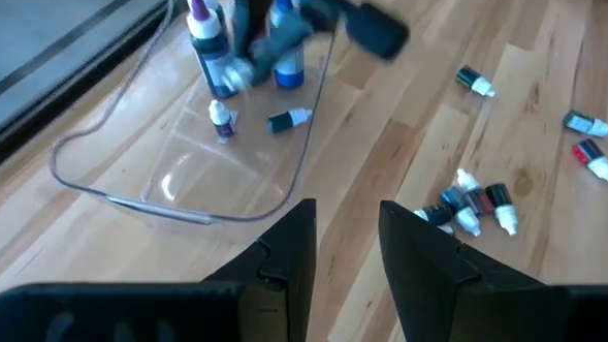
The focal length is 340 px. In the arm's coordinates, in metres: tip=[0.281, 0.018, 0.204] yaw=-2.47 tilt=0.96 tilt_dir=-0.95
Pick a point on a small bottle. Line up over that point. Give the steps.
Small bottle: at (584, 124)
Where the gripper would land: (318, 322)
Offset right in the picture ≈ 0.291 m
Offset up in the picture ≈ 0.193 m
Picture right, in the arm's axes = (cos(yaw), sin(yaw)) = (cos(-2.47), sin(-2.47)) = (-0.783, -0.622)
Picture up, in the arm's axes = (-sin(yaw), cos(yaw)) = (0.622, -0.783)
Move = offset right · picture right + offset up · picture up = 0.291 · (-0.783, -0.622) + 0.193 · (0.622, -0.783) = (-0.108, -0.332) m
Goal = tip + move = (0.281, 0.018) + (-0.108, -0.332) = (0.173, -0.314) m
Distance to move = √((-0.108)² + (-0.332)²) = 0.349 m
Lined up already (within 0.02 m)? 0.349 ≥ 0.02, so no
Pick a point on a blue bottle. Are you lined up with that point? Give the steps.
Blue bottle: at (284, 78)
Where the gripper would land: (318, 322)
Offset right in the picture ≈ -0.042 m
Offset up in the picture ≈ 0.246 m
Picture right, in the arm's axes = (cos(yaw), sin(yaw)) = (cos(-2.47), sin(-2.47)) = (-0.783, -0.622)
Picture up, in the arm's axes = (-sin(yaw), cos(yaw)) = (0.622, -0.783)
Move = offset right · picture right + offset up · picture up = -0.042 · (-0.783, -0.622) + 0.246 · (0.622, -0.783) = (0.186, -0.166) m
Goal = tip + move = (0.281, 0.018) + (0.186, -0.166) = (0.467, -0.148) m
Distance to move = √(0.186² + (-0.166)²) = 0.249 m
Lined up (within 0.02 m)? 0.249 ≥ 0.02, so no
